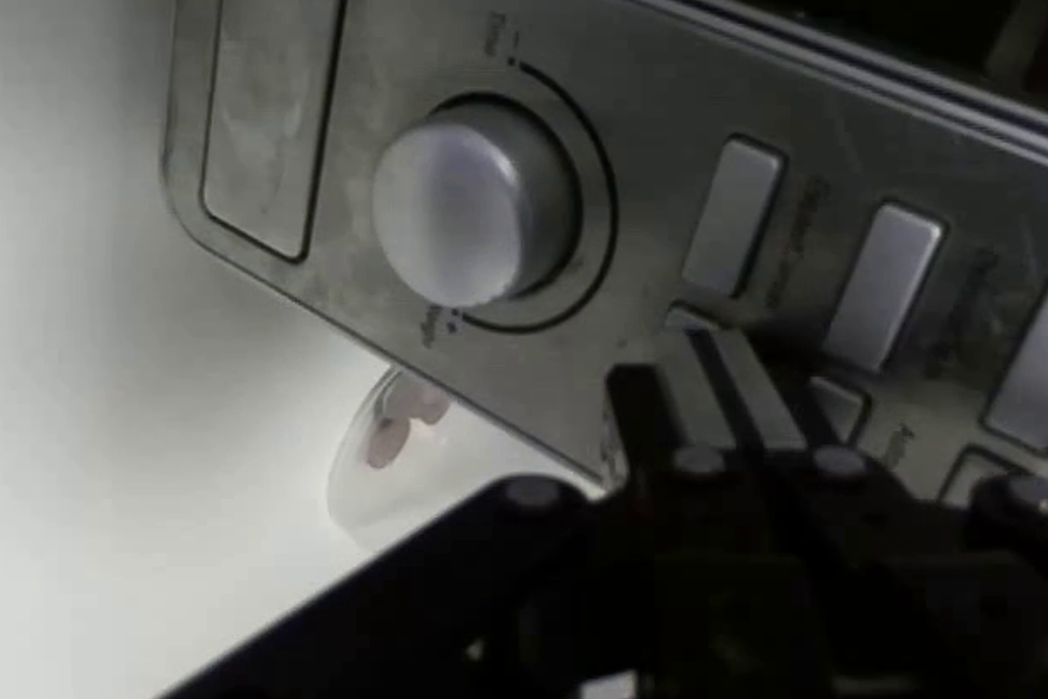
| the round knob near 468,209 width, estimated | 3 centimeters |
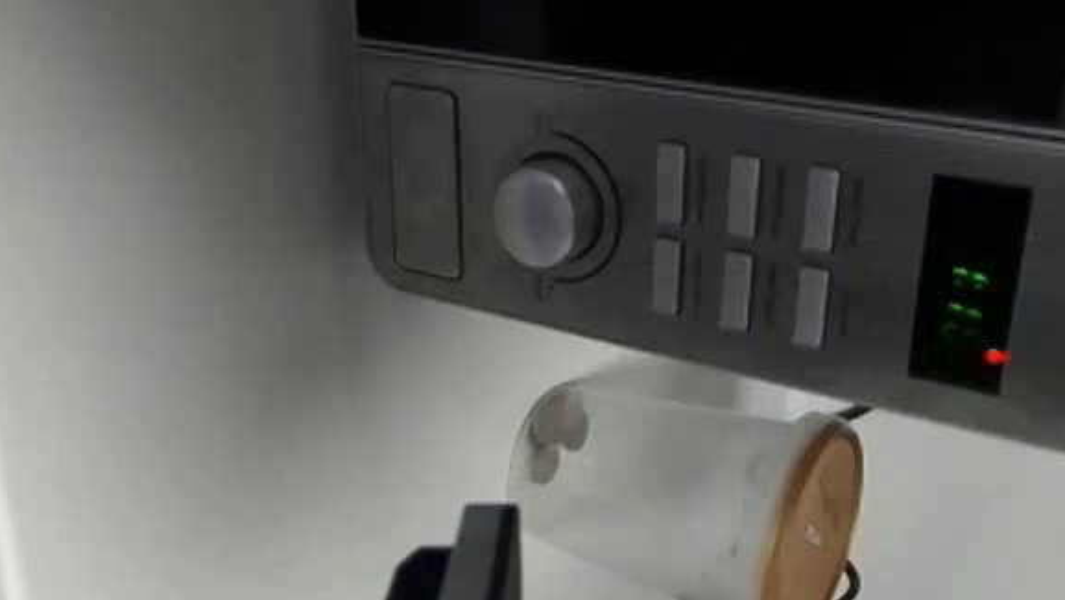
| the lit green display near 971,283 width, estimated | 2 centimeters |
